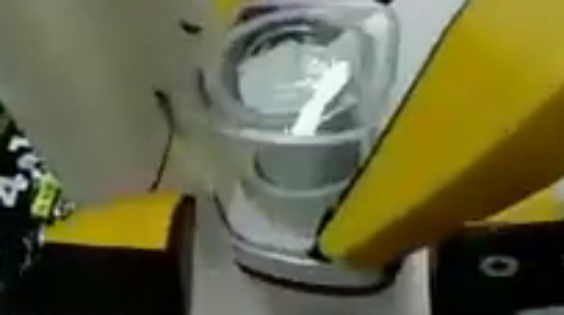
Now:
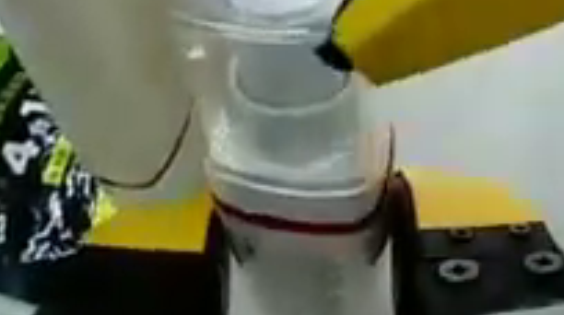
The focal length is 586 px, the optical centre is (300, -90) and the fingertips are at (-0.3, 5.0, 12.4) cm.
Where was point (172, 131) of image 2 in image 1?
[154, 164]
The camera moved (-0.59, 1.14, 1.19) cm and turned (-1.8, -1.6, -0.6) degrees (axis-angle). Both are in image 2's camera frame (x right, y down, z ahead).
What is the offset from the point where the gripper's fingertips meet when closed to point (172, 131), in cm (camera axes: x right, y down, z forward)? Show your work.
Match in image 1: (154, 164)
Lens distortion: too large to triangulate
Depth by eye ~ 14.8 cm
Right of the camera ~ -3.5 cm
Down from the camera ~ 6.0 cm
From the fingertips = (right, down, depth) - fingertips = (-3.5, 6.0, 14.8) - (-0.3, 5.0, 12.4) = (-3.2, 1.0, 2.4) cm
Would the fingertips close on that exact spot? no
